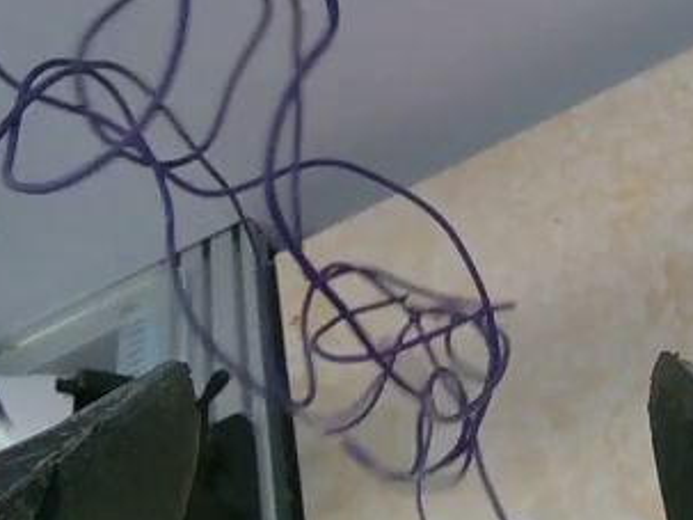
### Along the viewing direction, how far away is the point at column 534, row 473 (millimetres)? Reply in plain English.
The point at column 534, row 473 is at a depth of 500 millimetres.

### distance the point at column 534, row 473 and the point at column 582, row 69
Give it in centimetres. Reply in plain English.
The 3D distance between the point at column 534, row 473 and the point at column 582, row 69 comes to 37.2 centimetres.

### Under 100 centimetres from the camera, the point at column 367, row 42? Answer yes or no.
yes

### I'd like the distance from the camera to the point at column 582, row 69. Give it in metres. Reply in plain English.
Along the camera's viewing axis, the point at column 582, row 69 is 0.729 metres out.

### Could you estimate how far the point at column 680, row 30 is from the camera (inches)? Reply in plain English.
Relative to the camera, the point at column 680, row 30 sits at a depth of 28.1 inches.

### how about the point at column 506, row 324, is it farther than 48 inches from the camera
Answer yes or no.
no

